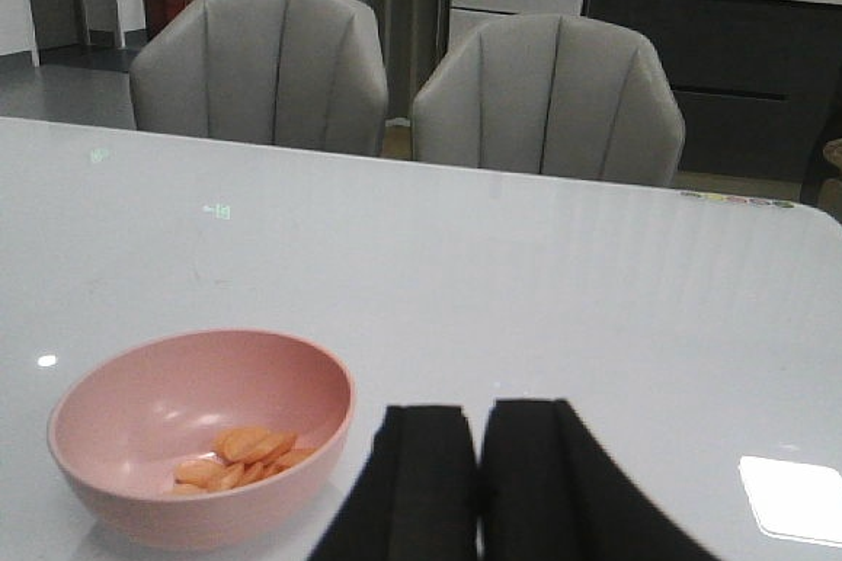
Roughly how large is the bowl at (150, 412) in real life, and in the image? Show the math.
True span ≈ 12.1 cm
Edges: (48, 439), (343, 439)
Span in the image = 343 - 48 = 295 px
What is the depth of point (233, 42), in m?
1.373
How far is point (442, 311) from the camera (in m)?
0.563
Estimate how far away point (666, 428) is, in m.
0.447
